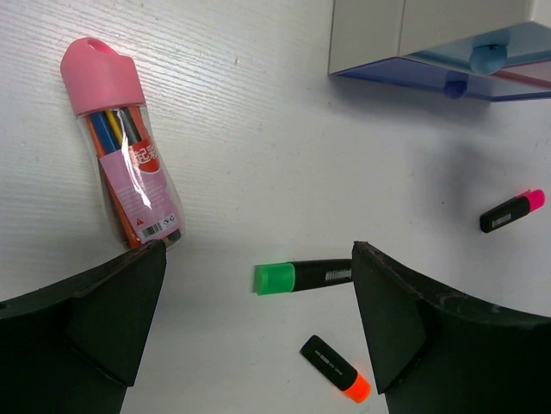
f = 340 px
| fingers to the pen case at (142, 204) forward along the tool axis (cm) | 5 |
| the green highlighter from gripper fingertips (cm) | 16 |
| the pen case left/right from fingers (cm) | left by 7 |
